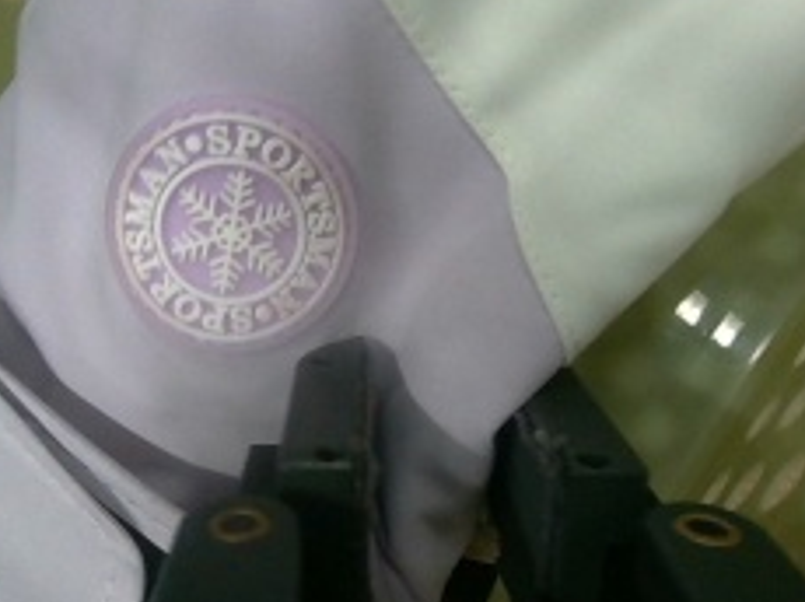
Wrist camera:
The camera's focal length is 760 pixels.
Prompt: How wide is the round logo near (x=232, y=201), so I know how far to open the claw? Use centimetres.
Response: Roughly 2.8 cm.

